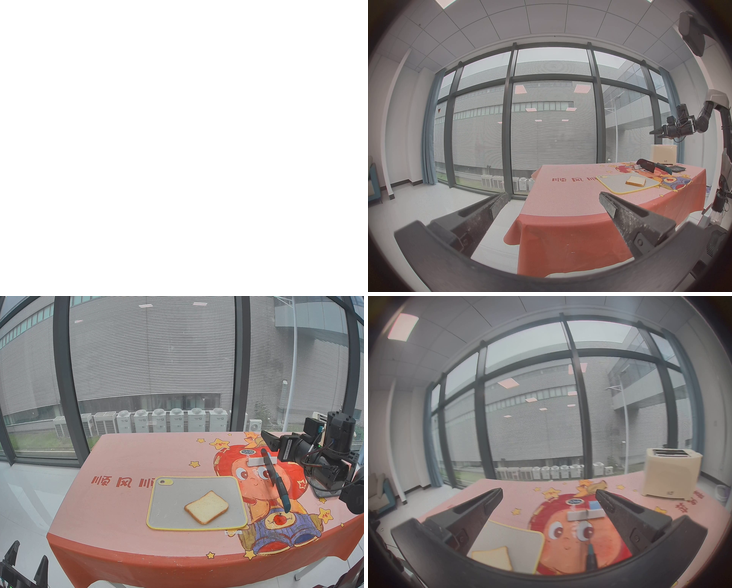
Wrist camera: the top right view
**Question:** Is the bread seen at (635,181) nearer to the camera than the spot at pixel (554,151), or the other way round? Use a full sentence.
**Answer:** In the depth comparison of the spot at pixel (554,151) and the bread seen at (635,181), the closer one is the bread seen at (635,181).

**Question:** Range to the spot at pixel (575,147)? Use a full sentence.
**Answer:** The z-distance from the camera to the spot at pixel (575,147) is 1.52 m.

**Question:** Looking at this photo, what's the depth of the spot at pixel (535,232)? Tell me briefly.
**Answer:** The spot at pixel (535,232) sits 0.17 m from the camera.

